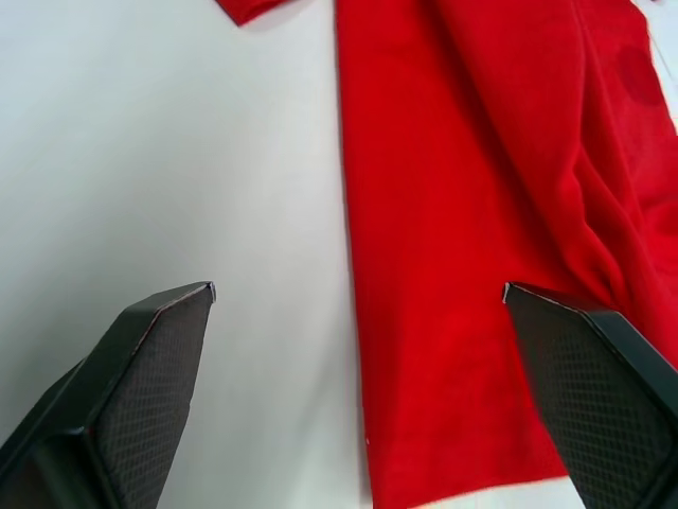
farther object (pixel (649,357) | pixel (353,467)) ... pixel (353,467)
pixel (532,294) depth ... 0.089m
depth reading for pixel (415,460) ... 0.128m
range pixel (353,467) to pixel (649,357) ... 0.093m
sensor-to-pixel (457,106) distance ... 0.188m
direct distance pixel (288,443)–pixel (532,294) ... 0.082m
